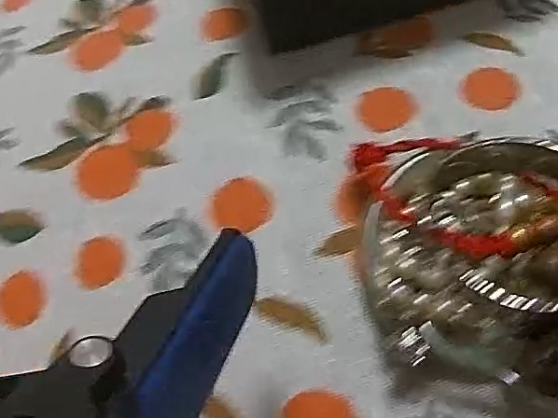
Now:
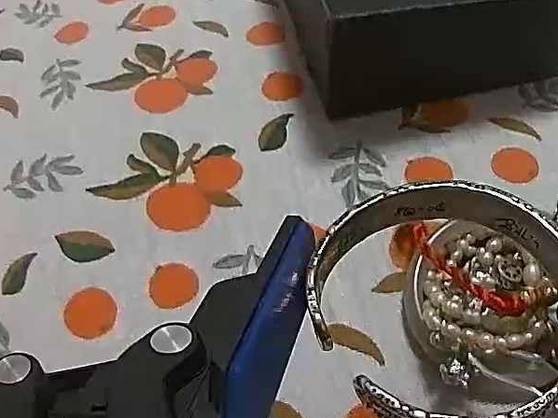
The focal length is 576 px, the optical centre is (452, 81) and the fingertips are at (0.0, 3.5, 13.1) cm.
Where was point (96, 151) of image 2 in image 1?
[31, 120]
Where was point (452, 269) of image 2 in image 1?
[409, 216]
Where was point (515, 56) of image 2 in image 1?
out of view
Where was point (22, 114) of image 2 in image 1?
out of view
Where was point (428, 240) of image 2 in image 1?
[382, 185]
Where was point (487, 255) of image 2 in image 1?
[454, 199]
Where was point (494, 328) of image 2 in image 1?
[457, 288]
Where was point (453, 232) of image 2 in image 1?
[414, 175]
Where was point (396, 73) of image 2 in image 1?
out of view
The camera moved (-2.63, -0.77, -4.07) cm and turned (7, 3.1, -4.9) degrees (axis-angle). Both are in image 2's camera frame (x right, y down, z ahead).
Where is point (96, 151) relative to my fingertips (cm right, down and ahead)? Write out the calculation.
Same point in image 1: (31, 120)
Lens distortion: too large to triangulate
Estimated depth ≈ 21.7 cm
Right of the camera ≈ -15.7 cm
Down from the camera ≈ 3.1 cm
Offset = (right, down, depth) - fingertips = (-15.7, 3.1, 21.7) - (0.0, 3.5, 13.1) = (-15.7, -0.4, 8.6) cm
Is that point where the fingertips would close? no
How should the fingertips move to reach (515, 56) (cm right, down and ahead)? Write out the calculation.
Same point in image 1: out of view, so can't triangulate
Estimated depth ≈ 27.5 cm
Right of the camera = (x - centre x) × depth / focal length = (515 - 452) × 27.5 / 576 = 3.0 cm
Down from the camera = (y - centre y) × depth / focal length = (56 - 81) × 27.5 / 576 = -1.2 cm
Offset = (right, down, depth) - fingertips = (3.0, -1.2, 27.5) - (0.0, 3.5, 13.1) = (3.0, -4.7, 14.4) cm
Is that point where the fingertips would close? no
